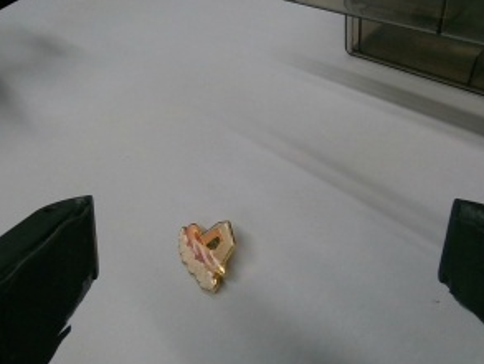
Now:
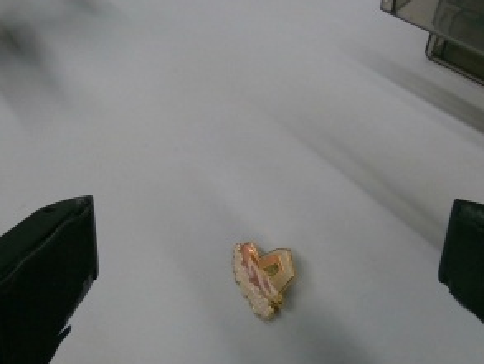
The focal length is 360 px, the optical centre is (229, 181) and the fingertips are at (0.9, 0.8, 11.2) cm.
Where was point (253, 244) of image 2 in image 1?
[197, 225]
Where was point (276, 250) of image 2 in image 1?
[217, 224]
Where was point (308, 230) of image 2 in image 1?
[250, 207]
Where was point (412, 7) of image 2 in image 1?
out of view
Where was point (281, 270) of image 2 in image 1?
[222, 241]
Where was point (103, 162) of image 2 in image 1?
[60, 178]
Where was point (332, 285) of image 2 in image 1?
[276, 253]
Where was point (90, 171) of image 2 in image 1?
[47, 187]
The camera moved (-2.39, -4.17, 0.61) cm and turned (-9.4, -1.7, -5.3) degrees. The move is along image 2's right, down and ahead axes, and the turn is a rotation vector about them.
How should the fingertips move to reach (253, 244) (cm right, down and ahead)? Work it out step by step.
Match in image 1: (197, 225)
Lens distortion: small
With the camera's turn undone = (197, 225) rotated by (9.4, 1.7, 5.3) degrees = (207, 163)
Shift in y = 163 - 244 = -81 px
Pixels from centre = 163 - 181 = -18 px
Depth = (focal length * move down - pixels from centre * move ahead) / shift = (360 * (-4.17) - (-18) * 0.61) / (-81) = (-1501.2 - (-10.98)) / (-81) = -1490.22 / (-81) = 18.4 cm
Right of the camera = (x - centre x) * depth / focal length = (253 - 229) * 18.4 / 360 = 1.2 cm
Down from the camera = (y - centre y) * depth / focal length = (244 - 181) * 18.4 / 360 = 3.2 cm
From the fingertips = (right, down, depth) - fingertips = (1.2, 3.2, 18.4) - (0.9, 0.8, 11.2) = (0.3, 2.4, 7.2) cm
Between the fingers? no
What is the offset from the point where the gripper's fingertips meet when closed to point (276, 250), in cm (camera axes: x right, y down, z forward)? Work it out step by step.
Match in image 1: (217, 224)
Lens distortion: small
With the camera's turn undone = (217, 224) rotated by (9.4, 1.7, 5.3) degrees = (227, 164)
Shift in y = 164 - 250 = -86 px
Pixels from centre = 164 - 181 = -17 px
Depth = (focal length * move down - pixels from centre * move ahead) / shift = (360 * (-4.17) - (-17) * 0.61) / (-86) = (-1501.2 - (-10.37)) / (-86) = -1490.83 / (-86) = 17.3 cm
Right of the camera = (x - centre x) * depth / focal length = (276 - 229) * 17.3 / 360 = 2.3 cm
Down from the camera = (y - centre y) * depth / focal length = (250 - 181) * 17.3 / 360 = 3.3 cm
From the fingertips = (right, down, depth) - fingertips = (2.3, 3.3, 17.3) - (0.9, 0.8, 11.2) = (1.4, 2.5, 6.1) cm
Between the fingers? no
